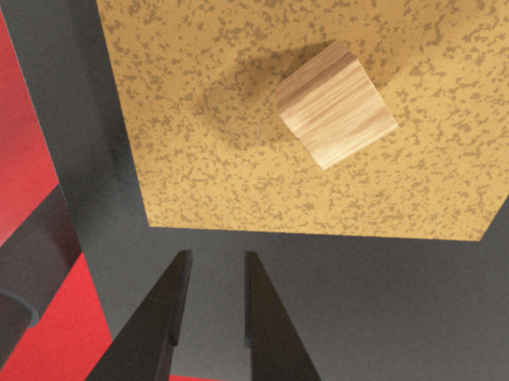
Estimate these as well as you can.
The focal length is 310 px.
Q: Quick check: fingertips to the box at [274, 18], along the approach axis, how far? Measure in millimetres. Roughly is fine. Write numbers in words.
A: eighty-four millimetres
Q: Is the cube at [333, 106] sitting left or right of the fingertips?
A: right
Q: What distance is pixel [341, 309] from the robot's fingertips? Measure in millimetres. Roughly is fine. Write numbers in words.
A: two hundred fifty-nine millimetres
